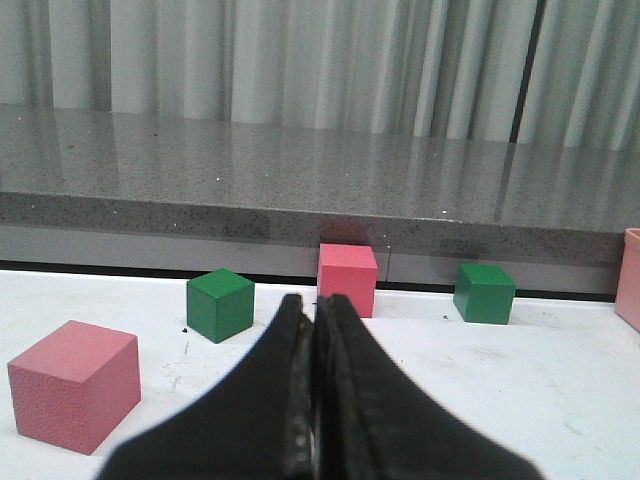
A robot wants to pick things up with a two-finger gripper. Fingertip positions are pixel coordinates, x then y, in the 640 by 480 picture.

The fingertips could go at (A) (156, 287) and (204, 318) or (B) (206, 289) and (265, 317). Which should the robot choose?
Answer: B

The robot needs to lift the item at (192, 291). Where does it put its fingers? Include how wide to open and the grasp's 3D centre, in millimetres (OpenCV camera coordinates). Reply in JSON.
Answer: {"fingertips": [[179, 306], [260, 311]], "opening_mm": 80, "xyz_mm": [-100, 92, 492]}

